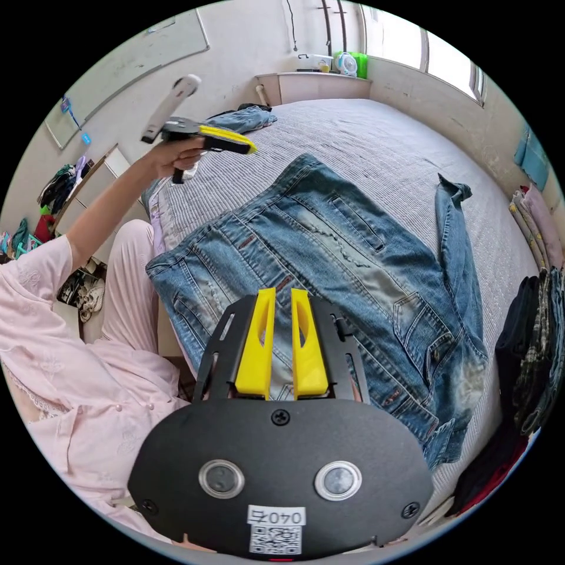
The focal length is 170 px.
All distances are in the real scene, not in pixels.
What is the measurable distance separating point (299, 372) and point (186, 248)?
1.178 ft

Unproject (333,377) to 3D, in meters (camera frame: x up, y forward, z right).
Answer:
(-0.037, 0.062, 0.021)

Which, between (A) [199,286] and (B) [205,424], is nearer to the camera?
(B) [205,424]

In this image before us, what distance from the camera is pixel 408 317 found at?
24.6 centimetres

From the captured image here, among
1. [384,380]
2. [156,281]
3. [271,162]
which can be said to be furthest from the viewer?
[271,162]

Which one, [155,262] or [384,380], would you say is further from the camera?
[155,262]

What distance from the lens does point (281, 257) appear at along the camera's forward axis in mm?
290

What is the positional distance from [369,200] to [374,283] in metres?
0.202

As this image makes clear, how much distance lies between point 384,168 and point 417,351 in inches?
21.14

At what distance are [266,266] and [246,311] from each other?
0.198 meters

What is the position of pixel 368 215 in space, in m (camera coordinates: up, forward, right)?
(0.162, 0.312, 0.184)

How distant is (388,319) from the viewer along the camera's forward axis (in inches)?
9.68

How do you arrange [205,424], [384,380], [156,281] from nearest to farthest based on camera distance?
[205,424] < [384,380] < [156,281]

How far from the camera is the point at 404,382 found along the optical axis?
20.0 centimetres

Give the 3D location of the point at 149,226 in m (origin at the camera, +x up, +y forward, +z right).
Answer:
(0.183, 0.367, -0.397)

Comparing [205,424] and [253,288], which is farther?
[253,288]

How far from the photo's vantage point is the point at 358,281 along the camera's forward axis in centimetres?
26.7

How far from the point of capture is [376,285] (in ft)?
0.877

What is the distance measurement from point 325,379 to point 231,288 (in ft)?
0.809

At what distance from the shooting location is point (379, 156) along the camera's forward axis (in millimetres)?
417

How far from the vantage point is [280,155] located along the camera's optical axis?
0.429 metres

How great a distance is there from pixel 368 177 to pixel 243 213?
0.369m

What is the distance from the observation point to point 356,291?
260 mm
